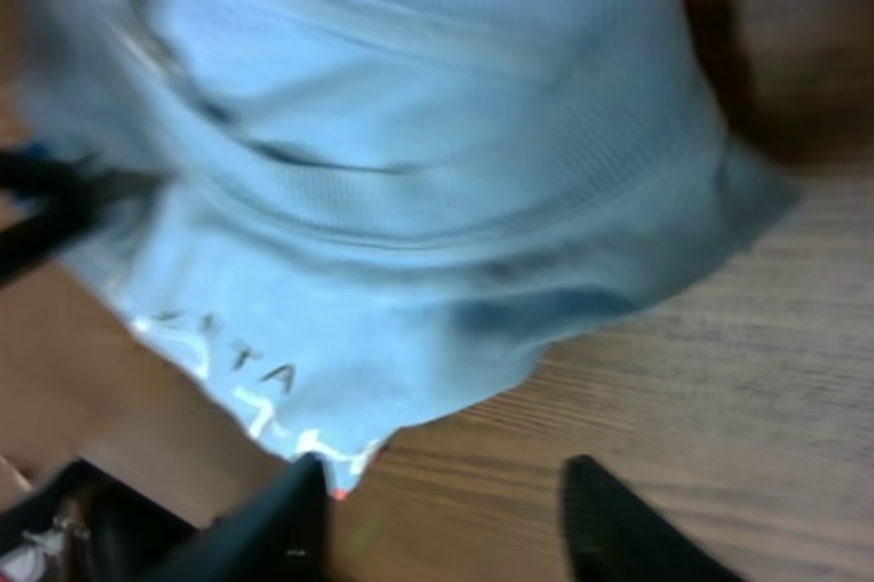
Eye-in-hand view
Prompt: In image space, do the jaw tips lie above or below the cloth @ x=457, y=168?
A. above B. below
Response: B. below

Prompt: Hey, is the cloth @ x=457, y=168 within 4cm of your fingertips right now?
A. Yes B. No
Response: B. No

